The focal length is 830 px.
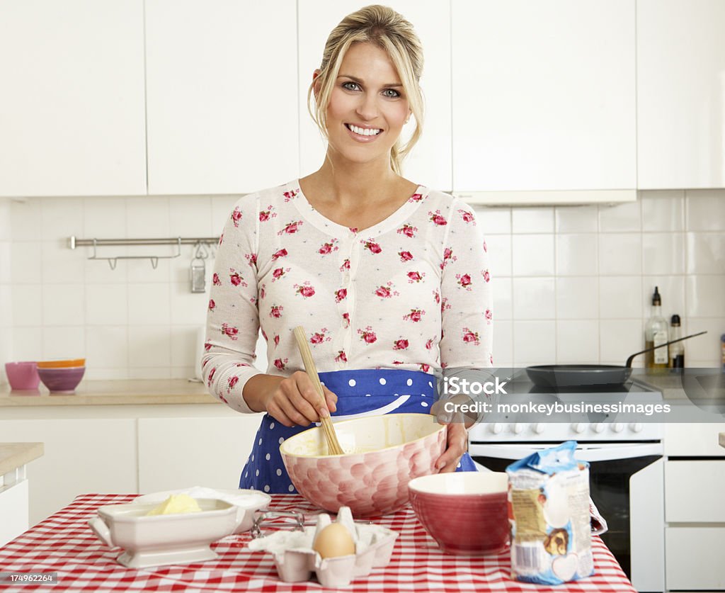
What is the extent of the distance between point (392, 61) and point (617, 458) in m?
1.52

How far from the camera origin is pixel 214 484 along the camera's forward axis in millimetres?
2525

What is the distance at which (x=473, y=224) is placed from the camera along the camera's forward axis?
1.40m

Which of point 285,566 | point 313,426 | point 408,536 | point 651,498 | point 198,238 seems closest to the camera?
point 285,566

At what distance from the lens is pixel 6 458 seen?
1.57m

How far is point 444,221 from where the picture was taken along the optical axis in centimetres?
140

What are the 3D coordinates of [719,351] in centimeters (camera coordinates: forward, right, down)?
(300, 128, 20)

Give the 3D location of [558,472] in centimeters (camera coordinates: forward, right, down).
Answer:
(79, 19, 17)

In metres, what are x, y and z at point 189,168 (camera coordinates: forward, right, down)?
(2.68, -0.55, -0.41)

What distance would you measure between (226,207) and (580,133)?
124cm

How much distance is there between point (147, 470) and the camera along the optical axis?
2.53 m

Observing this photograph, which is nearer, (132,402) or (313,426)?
(313,426)

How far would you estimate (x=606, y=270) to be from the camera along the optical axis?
301 centimetres

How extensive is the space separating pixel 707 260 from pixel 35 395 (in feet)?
7.63

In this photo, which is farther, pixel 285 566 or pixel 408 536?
pixel 408 536

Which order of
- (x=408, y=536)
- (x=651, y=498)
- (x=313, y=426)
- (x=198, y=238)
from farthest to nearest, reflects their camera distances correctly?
(x=198, y=238) → (x=651, y=498) → (x=313, y=426) → (x=408, y=536)

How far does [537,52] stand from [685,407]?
1.18 m

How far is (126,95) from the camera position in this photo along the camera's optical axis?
2.67m

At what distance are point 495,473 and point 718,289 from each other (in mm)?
2324

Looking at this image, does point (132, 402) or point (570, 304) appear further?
point (570, 304)

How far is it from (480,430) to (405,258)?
3.92ft

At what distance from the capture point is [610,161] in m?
2.67

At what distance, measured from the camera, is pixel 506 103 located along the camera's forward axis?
267 cm
